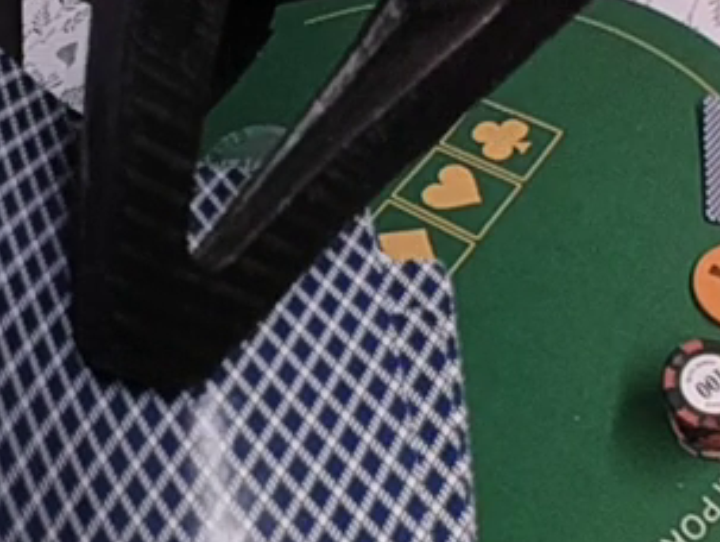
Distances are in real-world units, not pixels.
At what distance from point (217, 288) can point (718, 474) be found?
0.967ft

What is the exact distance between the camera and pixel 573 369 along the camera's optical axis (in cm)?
35.4

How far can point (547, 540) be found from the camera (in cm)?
31.0

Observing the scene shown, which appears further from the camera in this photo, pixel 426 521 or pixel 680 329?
pixel 680 329

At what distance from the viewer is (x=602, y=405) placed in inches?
13.43

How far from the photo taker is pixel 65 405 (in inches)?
2.98

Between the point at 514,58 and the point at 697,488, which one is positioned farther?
the point at 697,488

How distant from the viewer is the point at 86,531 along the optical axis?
0.233 ft

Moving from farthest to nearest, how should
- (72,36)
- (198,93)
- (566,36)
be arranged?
(72,36)
(566,36)
(198,93)

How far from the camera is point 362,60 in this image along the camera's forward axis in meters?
0.098

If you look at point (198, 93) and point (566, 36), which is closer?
point (198, 93)

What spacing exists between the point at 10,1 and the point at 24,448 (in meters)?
0.083

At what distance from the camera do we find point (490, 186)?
42.2cm

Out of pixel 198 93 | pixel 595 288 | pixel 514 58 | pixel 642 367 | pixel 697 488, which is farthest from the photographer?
pixel 595 288

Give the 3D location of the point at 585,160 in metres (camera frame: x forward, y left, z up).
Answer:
(0.422, -0.122, 0.058)

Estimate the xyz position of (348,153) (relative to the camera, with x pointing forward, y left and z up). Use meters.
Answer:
(0.092, 0.001, 0.013)

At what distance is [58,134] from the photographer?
0.285 ft

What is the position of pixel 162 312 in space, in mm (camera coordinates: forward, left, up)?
(81, 20, -4)

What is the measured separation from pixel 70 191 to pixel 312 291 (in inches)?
1.21

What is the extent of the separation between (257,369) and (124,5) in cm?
4.1

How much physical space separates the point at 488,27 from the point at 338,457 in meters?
0.053

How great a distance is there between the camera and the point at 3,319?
7.5 centimetres

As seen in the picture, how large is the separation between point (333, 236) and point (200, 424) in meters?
0.027
